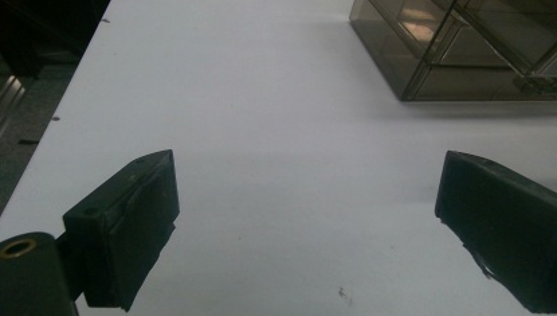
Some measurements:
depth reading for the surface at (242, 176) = 16.8 cm
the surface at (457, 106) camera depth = 24.6 cm
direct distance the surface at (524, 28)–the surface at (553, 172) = 11.5 cm
